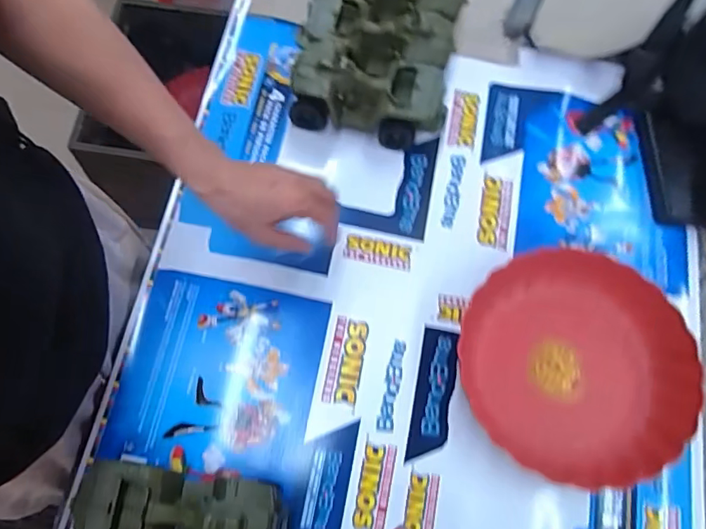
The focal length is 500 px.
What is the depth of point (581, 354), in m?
0.508
